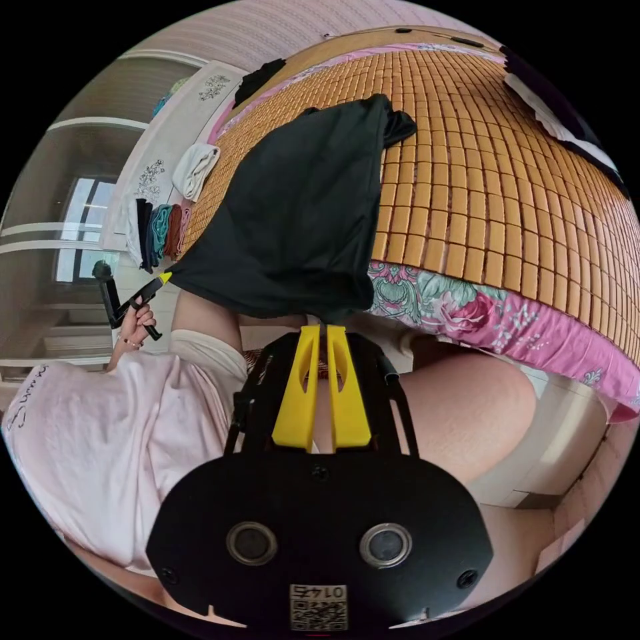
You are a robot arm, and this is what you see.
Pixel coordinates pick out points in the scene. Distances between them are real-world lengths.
I'd like to know the distance between the point at (x=411, y=247) and the point at (x=452, y=315).
9.6 cm

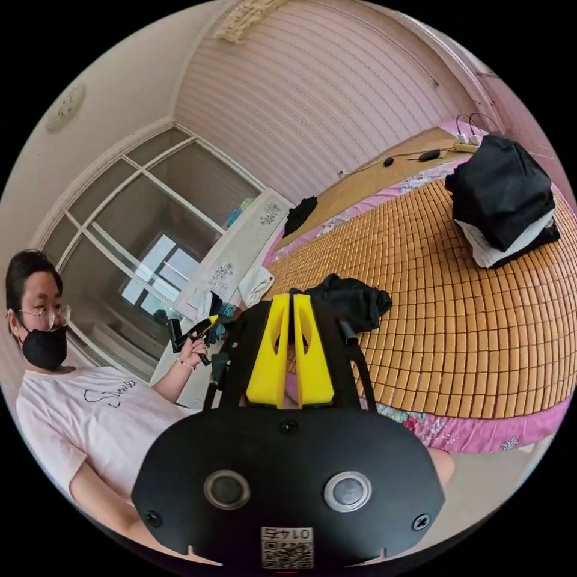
I'd like to know the distance between the point at (x=314, y=182) and the point at (x=339, y=237).
140.4 cm

